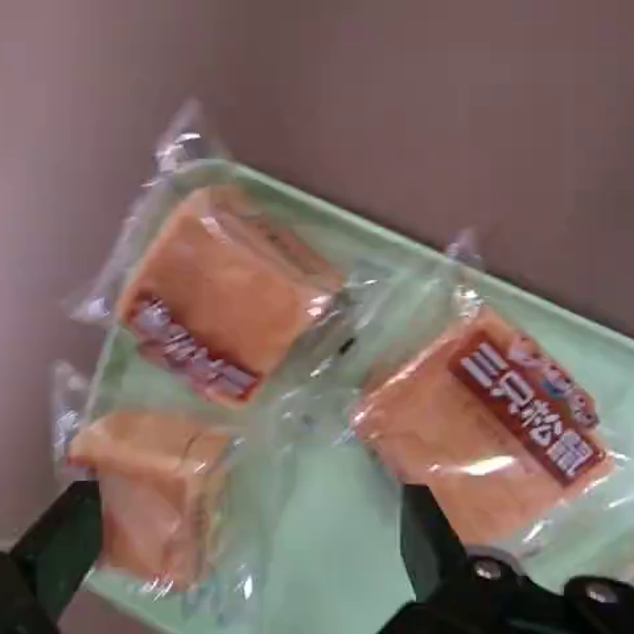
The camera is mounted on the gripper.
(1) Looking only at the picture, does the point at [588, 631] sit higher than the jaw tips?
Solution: No
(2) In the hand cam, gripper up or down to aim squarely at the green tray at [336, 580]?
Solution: Down
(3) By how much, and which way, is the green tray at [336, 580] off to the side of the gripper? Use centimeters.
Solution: 3.6 cm right
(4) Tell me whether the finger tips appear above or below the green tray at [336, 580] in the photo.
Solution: Above
